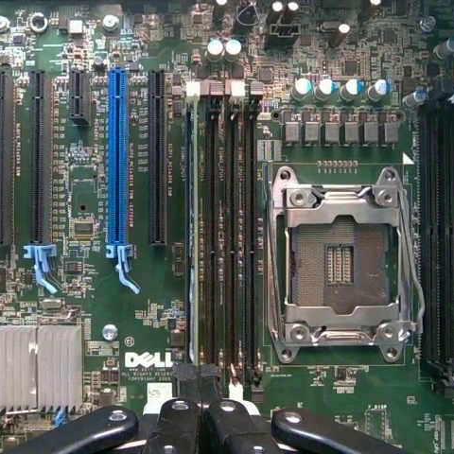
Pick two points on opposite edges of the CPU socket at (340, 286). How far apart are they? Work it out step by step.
Actual size ≈ 8.3 cm
Edge pixels: (339, 186), (341, 346)
Size in the image = √((341 − 339)² + (346 − 186)²) = 160 px
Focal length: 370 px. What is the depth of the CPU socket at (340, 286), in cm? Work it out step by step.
Distance from the camera = focal length × actual size / size in the image = 370 × 8.3 / 160 = 19.2 cm
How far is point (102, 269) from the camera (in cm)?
19.7
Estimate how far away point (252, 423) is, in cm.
9.0
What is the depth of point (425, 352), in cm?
19.4
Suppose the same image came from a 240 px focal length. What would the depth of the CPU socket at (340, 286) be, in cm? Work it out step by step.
Distance from the camera = focal length × actual size / size in the image = 240 × 8.3 / 160 = 12.5 cm
